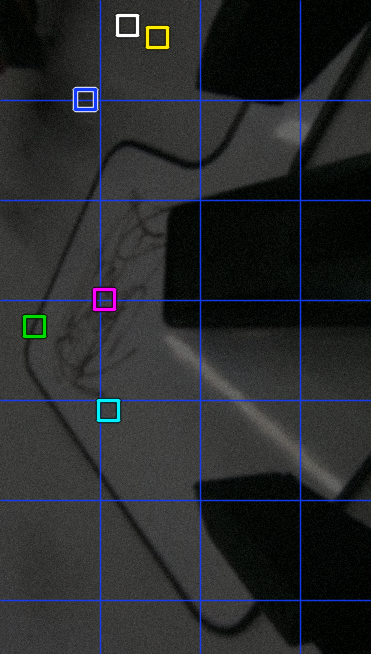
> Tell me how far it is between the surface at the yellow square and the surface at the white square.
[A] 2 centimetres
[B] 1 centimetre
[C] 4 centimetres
C
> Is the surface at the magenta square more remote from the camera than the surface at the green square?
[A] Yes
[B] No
B
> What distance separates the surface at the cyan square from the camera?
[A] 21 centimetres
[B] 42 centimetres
A
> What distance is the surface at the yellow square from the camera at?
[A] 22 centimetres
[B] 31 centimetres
A
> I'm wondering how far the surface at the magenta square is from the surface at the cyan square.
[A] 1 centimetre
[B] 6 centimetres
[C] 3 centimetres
B
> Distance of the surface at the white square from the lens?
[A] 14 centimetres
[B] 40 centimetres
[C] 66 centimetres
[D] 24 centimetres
D
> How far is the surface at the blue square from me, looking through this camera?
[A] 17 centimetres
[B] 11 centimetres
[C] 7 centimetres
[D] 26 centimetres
D
